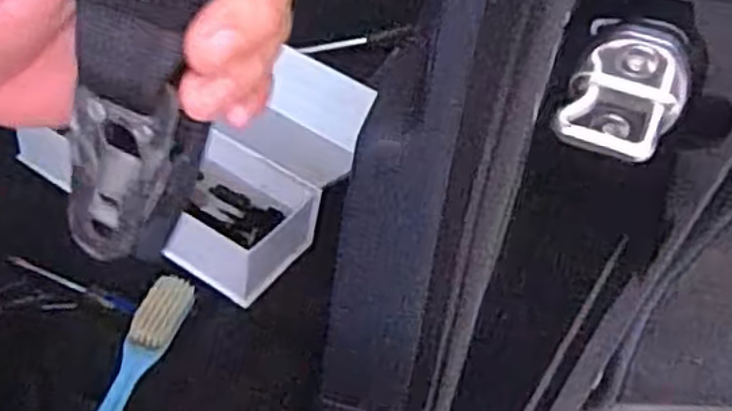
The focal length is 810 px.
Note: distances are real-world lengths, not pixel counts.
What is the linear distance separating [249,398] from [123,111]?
48.7 cm

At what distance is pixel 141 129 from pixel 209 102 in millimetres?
34

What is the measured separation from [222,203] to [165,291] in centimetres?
11.8

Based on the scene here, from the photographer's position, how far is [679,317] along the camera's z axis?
2.153 feet

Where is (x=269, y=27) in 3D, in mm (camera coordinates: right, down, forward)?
(-29, -53, 238)

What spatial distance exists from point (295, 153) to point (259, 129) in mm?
49

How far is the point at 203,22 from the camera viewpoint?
0.225 m

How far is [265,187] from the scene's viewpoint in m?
0.819

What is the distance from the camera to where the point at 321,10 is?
0.949m

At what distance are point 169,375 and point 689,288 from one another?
0.440 m

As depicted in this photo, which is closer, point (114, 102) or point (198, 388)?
point (114, 102)

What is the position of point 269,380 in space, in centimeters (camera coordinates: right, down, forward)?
(-8.7, 15.6, 72.1)

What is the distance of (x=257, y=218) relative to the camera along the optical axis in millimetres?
829

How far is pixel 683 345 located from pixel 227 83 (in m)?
0.526

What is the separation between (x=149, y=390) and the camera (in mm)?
692

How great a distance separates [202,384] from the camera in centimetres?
70.8

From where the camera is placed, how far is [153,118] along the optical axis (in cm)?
25.8

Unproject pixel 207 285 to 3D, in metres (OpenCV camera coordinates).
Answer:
(-0.156, 0.078, 0.782)

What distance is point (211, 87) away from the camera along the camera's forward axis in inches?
9.30
